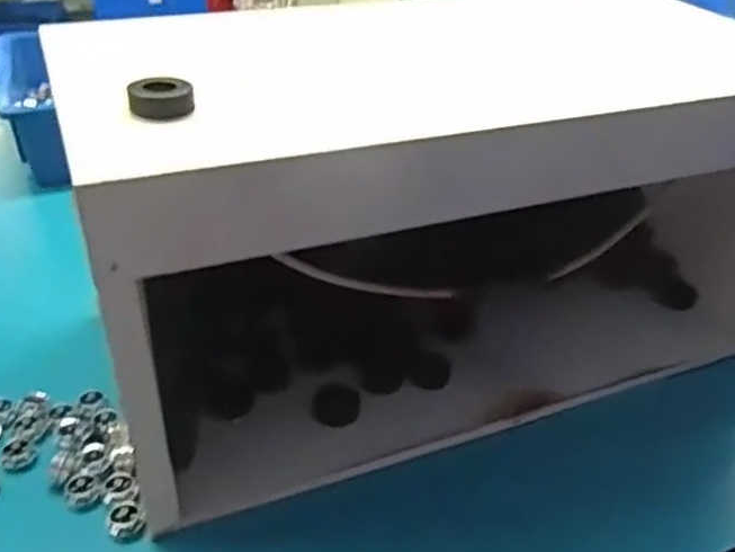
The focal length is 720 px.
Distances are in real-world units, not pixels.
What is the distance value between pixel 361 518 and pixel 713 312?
43.2cm

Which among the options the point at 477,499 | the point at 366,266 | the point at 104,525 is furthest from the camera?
the point at 366,266

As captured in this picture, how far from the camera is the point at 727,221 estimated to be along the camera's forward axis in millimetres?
734

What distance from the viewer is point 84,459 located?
1.811 feet

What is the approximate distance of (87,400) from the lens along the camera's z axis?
605 millimetres

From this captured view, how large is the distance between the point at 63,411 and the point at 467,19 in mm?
476

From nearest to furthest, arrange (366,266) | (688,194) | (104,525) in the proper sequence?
1. (104,525)
2. (366,266)
3. (688,194)

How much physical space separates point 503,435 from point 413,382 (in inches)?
3.93

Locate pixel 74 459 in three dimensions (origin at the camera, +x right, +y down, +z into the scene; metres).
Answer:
(-0.222, 0.139, 0.551)

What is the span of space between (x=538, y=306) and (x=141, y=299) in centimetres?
49.4

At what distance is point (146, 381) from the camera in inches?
17.14

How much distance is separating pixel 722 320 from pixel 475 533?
0.359 meters

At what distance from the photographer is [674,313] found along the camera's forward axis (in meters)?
0.763

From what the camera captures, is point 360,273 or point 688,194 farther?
point 688,194

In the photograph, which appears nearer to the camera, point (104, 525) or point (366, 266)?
point (104, 525)

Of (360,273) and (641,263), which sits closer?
(360,273)

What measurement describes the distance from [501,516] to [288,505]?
16.8 cm

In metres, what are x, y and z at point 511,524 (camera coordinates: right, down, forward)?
(0.114, 0.196, 0.570)

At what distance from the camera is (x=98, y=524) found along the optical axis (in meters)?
0.526

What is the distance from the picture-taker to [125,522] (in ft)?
1.686

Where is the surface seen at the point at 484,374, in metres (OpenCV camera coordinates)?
(0.110, 0.093, 0.679)

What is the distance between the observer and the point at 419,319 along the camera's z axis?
0.673 m

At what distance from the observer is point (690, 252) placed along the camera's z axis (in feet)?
2.526
